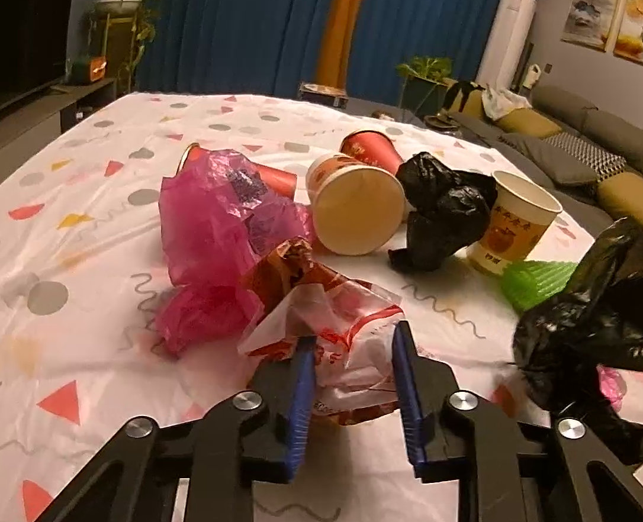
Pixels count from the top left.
Quick one: depth of the big pink bag?
About 16.6 cm.

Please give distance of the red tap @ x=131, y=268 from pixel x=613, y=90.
No red tap in view, so I can't say.

